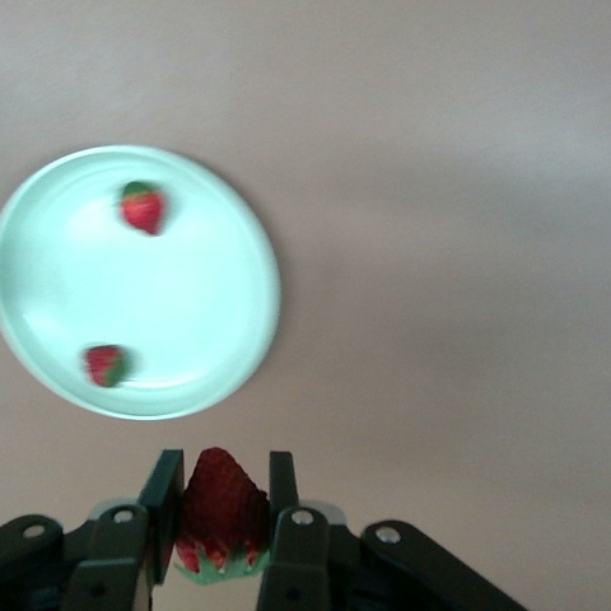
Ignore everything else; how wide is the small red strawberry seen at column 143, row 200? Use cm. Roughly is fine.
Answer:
approximately 3 centimetres
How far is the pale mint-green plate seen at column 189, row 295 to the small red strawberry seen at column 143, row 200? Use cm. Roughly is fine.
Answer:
approximately 8 centimetres
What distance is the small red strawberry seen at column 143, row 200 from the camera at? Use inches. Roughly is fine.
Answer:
approximately 13 inches
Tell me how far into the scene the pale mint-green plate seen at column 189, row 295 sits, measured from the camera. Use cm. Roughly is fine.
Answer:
approximately 36 centimetres
